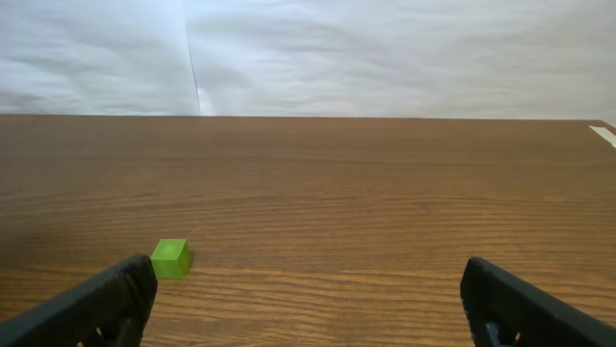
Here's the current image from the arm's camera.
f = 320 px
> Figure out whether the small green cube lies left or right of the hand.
The side of the gripper that the small green cube is on is the left.
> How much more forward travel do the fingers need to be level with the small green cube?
The forward offset of the small green cube from the gripper's fingertips along the tool axis is 0.144 m.
